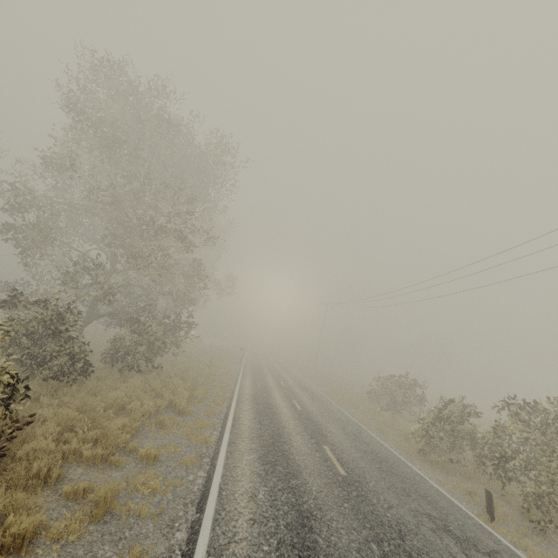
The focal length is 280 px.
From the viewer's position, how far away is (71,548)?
13.5ft

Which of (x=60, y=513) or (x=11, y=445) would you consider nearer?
(x=60, y=513)

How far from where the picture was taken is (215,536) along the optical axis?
15.7ft

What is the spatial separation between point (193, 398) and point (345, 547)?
10151mm

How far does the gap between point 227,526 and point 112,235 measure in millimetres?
15054

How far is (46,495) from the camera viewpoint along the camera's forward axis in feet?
16.6

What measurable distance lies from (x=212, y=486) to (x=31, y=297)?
32.0 ft

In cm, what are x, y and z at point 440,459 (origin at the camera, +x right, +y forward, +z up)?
(680, 1173, -760)

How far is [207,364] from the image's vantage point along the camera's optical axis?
25094mm

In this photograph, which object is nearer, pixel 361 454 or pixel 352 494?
pixel 352 494

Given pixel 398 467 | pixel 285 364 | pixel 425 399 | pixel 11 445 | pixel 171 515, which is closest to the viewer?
pixel 171 515

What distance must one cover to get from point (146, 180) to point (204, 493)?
1584 cm

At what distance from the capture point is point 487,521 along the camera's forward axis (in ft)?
26.1

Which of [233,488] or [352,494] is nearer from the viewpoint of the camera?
[233,488]

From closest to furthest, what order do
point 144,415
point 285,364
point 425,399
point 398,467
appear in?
point 144,415, point 398,467, point 425,399, point 285,364

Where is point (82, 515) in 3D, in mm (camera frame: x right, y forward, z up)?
(-3289, 4668, -3960)

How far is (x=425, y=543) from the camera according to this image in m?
5.82

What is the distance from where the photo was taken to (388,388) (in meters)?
22.0

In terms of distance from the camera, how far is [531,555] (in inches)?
263

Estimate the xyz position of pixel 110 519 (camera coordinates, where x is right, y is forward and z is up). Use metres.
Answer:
(-2.94, 4.86, -4.19)

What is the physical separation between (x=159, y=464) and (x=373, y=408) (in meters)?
20.0
